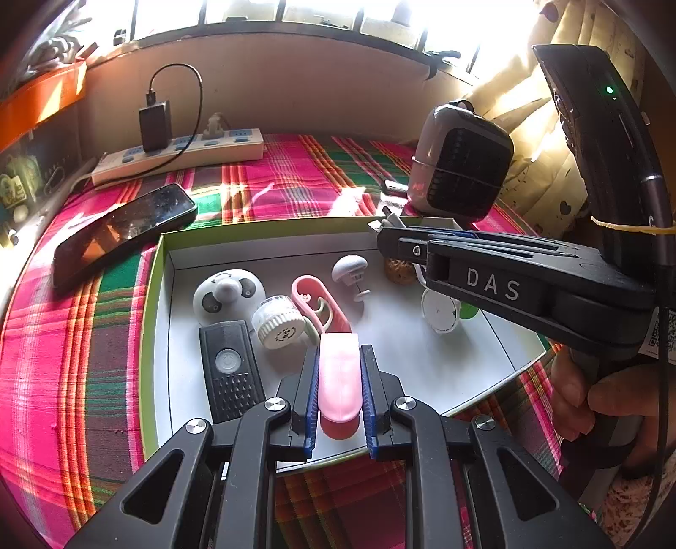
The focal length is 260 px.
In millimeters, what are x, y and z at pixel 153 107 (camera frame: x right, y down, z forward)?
(-232, -226, 204)

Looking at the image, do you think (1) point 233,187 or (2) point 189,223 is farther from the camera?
(1) point 233,187

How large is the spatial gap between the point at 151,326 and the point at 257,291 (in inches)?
2.61

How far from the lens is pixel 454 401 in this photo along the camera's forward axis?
0.143 meters

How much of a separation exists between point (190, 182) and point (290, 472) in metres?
0.300

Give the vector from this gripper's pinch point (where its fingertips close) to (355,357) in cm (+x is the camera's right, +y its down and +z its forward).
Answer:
(0.7, -0.5, -2.2)

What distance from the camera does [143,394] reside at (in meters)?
0.082

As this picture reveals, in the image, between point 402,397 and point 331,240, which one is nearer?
point 402,397

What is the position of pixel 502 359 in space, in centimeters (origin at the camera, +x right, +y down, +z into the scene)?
(12.9, 5.7, 17.1)

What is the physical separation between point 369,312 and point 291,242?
0.074 m

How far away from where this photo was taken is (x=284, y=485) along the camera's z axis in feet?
0.325

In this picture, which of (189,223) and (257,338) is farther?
(189,223)

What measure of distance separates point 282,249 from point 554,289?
6.67 inches

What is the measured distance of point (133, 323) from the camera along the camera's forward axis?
0.440ft

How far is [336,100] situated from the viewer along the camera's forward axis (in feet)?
1.300

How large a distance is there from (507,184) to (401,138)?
1.197ft

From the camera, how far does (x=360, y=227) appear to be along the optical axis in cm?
19.6

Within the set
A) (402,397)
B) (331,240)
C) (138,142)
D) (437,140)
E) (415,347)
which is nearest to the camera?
(402,397)

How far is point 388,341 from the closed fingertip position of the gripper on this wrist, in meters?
0.048

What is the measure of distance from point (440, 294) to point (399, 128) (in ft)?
1.486

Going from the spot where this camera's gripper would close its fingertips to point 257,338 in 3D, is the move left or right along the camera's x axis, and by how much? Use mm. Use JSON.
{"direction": "left", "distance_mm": 48}

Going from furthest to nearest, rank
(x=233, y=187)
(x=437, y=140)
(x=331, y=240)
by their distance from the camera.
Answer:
1. (x=233, y=187)
2. (x=437, y=140)
3. (x=331, y=240)

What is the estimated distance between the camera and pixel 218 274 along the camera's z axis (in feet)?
0.474

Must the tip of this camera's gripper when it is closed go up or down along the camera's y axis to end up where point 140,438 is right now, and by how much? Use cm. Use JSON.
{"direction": "down", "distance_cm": 4.8}

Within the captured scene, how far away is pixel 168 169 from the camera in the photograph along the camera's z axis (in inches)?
10.18

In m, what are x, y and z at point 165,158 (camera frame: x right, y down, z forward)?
(-0.219, -0.163, 0.248)

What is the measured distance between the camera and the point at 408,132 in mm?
471
